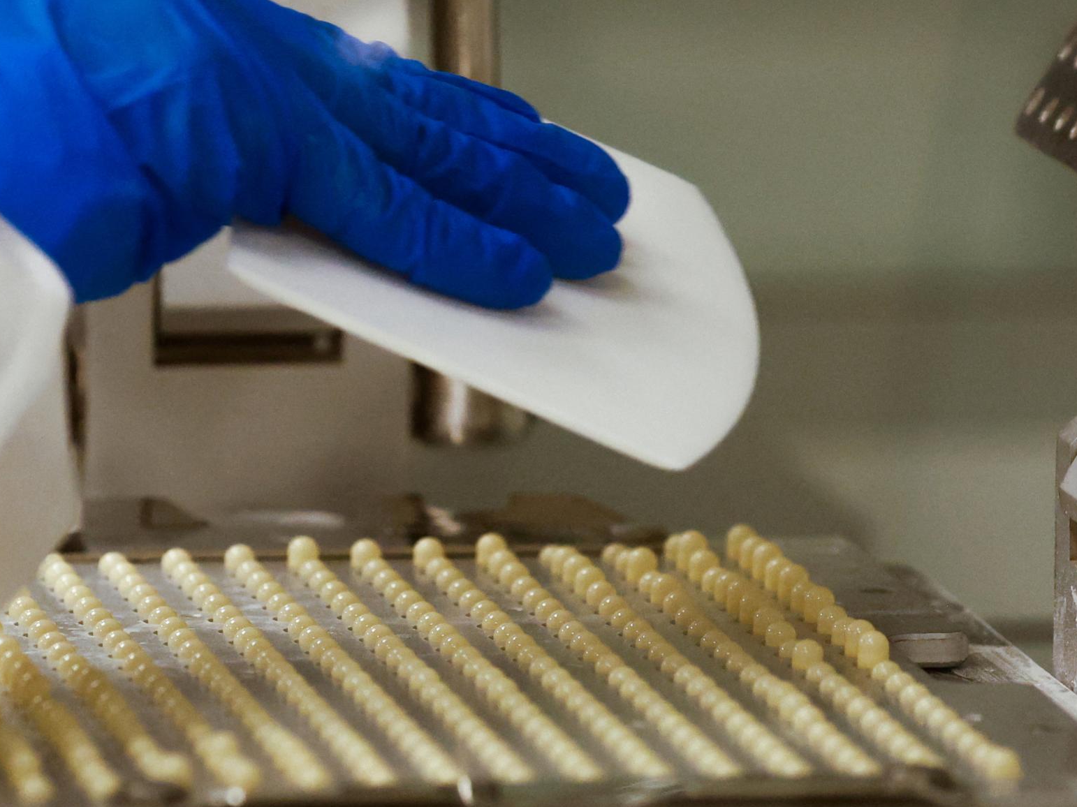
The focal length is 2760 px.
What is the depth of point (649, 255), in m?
0.68
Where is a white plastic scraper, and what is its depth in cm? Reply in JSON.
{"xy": [574, 340], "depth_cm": 62.8}
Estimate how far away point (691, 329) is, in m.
0.64
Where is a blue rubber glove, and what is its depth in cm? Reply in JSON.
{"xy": [238, 129], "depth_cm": 63.3}
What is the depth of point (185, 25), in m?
0.63
